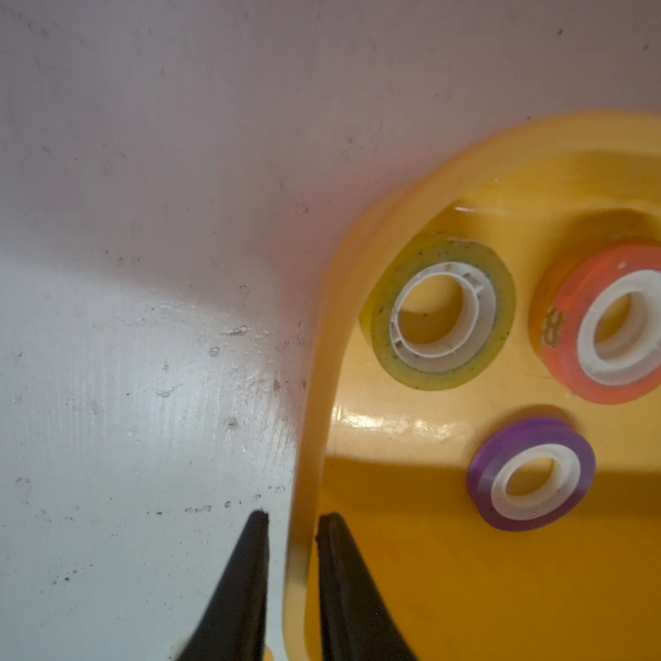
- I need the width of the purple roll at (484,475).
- I'd estimate 54 millimetres.
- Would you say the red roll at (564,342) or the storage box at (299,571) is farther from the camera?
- The more distant is the red roll.
